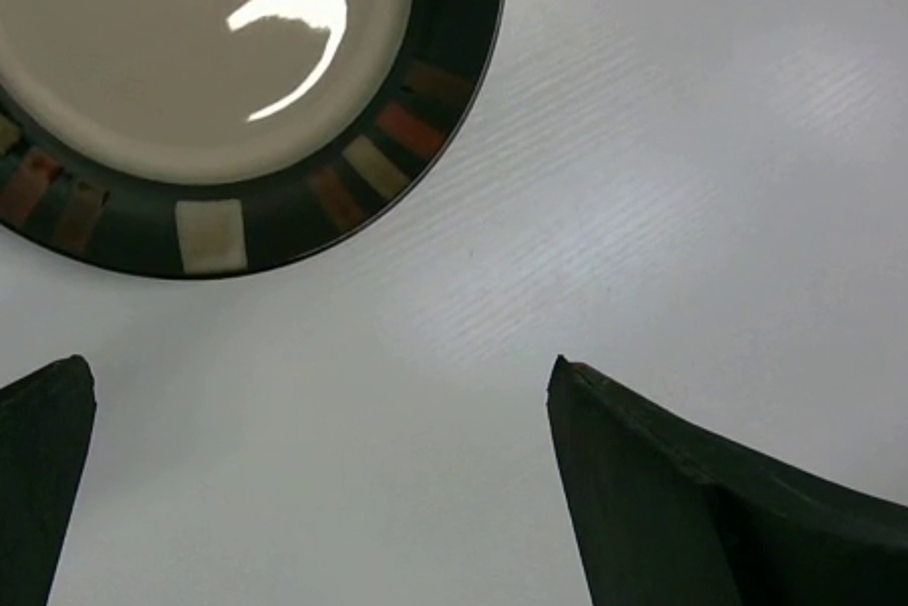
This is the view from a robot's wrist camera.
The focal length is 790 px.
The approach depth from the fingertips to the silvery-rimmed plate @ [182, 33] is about 6.4 in.
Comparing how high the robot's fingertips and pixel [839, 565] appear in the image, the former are higher.
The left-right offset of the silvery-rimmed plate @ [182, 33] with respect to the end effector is 2.1 in to the left.
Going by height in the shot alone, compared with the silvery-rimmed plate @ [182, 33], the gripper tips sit lower.
